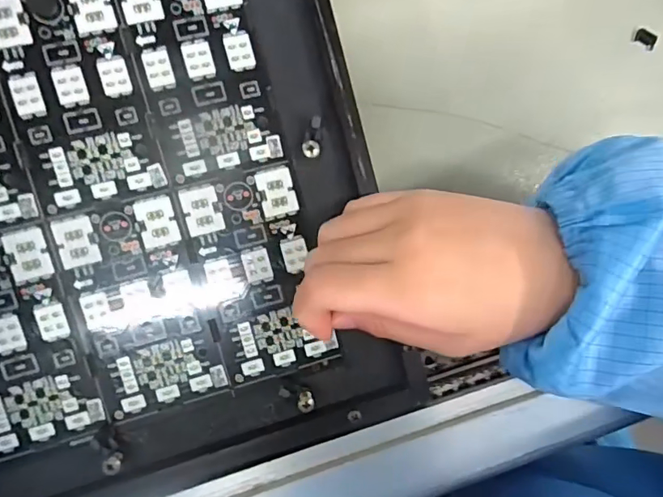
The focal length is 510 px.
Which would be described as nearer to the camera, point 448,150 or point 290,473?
point 290,473

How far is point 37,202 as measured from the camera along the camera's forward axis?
0.238m

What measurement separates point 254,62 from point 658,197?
0.184 metres

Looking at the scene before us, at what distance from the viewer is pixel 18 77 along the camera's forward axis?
235 millimetres

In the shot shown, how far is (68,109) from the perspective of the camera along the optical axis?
0.237 m

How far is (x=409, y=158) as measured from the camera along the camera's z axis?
0.355 m

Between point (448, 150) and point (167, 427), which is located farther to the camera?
point (448, 150)

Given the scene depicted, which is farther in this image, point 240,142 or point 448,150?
point 448,150

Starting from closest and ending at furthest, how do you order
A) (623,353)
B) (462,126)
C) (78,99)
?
(623,353) < (78,99) < (462,126)

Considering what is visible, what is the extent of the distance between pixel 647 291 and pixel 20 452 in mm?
283

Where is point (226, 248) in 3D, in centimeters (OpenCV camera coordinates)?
(-5.0, 0.0, 24.7)

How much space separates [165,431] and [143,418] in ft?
0.040

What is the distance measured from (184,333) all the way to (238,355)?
0.091ft

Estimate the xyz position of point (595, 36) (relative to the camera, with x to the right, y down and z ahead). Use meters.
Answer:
(0.201, -0.161, 0.370)

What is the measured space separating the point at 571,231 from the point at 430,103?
0.616ft

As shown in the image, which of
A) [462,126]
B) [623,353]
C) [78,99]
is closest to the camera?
[623,353]

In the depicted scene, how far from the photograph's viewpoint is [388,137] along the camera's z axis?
0.351 meters

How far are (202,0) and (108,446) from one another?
0.691 ft

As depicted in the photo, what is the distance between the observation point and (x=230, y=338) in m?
0.250

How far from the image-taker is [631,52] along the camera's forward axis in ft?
1.221

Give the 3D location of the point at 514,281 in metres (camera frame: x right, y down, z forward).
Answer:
(0.071, 0.013, 0.190)

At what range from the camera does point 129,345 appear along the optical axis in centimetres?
24.6

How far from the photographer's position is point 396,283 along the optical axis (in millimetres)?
193
